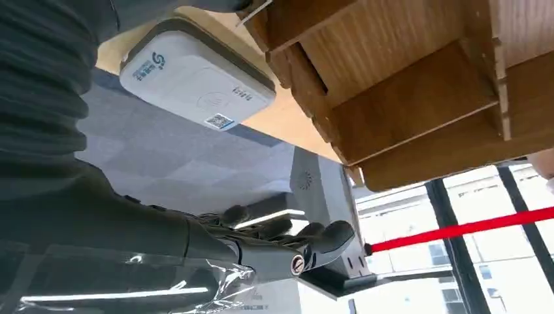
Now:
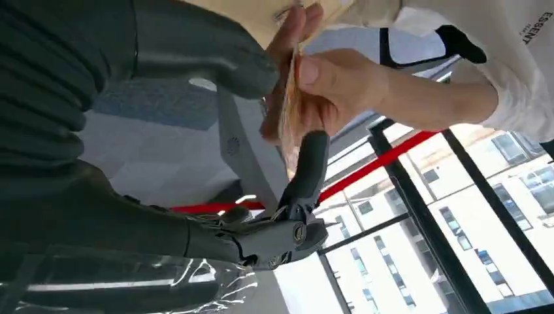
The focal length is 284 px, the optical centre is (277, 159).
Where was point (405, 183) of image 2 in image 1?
[456, 242]
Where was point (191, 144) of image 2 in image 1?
[253, 156]
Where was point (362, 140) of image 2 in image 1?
[417, 182]
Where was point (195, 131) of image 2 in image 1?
[260, 145]
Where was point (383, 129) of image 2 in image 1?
[443, 176]
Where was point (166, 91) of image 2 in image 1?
hidden
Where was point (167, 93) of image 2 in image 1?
hidden
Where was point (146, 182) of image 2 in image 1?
[203, 179]
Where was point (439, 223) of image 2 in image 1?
[485, 292]
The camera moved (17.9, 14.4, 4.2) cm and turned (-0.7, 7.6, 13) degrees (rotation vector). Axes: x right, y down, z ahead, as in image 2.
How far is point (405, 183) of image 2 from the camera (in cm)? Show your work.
Same point in image 1: (456, 242)
Lens distortion: small
Corrected for the turn = (456, 242) rotated by (0.7, -7.6, -13) degrees = (419, 197)
Shift in x = 419 - 405 = 14 px
Pixels from centre = 419 - 277 = 142 px
Depth = (focal length * move right - pixels from centre * move ahead) / shift = (284 * 17.9 - 142 * 4.2) / 14 = (5083.6 - 596.4) / 14 = 4487.2 / 14 = 320.5 cm
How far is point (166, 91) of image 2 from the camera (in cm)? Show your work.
Same point in image 1: hidden, so can't triangulate
Depth by eye ≈ 162.8 cm
